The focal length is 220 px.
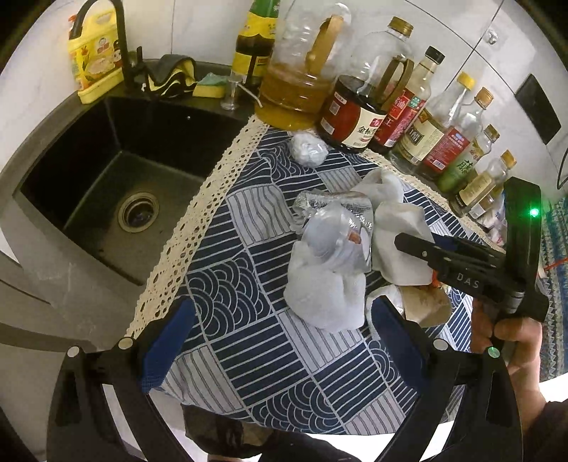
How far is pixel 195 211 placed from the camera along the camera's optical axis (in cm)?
23.5

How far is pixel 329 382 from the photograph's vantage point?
18.9 centimetres

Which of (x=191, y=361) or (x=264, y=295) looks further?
(x=264, y=295)

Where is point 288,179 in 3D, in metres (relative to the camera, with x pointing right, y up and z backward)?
(0.004, 0.079, -0.292)

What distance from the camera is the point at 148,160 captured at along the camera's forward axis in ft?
1.53

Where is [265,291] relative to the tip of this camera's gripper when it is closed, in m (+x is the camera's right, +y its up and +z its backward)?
(-0.020, -0.021, -0.089)

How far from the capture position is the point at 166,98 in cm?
32.4

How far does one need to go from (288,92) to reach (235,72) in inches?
5.08

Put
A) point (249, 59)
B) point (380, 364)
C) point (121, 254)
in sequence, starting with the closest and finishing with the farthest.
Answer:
point (380, 364), point (249, 59), point (121, 254)

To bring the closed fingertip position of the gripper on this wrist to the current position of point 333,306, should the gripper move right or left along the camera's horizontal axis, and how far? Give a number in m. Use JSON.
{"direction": "right", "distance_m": 0.044}

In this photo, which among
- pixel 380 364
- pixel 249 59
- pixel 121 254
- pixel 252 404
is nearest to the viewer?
pixel 252 404

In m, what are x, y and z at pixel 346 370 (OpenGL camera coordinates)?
(0.066, -0.143, -0.199)

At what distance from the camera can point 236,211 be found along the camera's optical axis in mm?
248

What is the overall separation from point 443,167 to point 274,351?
464 millimetres

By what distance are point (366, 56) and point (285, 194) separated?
0.26 metres

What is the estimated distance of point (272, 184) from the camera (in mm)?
279

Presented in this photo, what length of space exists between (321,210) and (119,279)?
0.23m

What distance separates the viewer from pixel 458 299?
28.3 cm

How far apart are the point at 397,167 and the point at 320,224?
0.29m

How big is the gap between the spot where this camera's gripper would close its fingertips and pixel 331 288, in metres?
0.07

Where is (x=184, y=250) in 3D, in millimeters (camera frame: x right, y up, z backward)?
(-105, -14, -211)

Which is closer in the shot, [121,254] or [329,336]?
[329,336]

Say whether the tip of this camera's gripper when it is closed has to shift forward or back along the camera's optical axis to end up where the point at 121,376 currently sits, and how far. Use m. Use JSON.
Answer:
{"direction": "back", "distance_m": 0.083}

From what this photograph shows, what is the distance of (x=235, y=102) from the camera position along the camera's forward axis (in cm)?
33.6

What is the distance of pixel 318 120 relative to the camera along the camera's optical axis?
35.0 centimetres

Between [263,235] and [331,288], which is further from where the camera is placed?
[263,235]

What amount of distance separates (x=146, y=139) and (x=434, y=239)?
1.937 ft
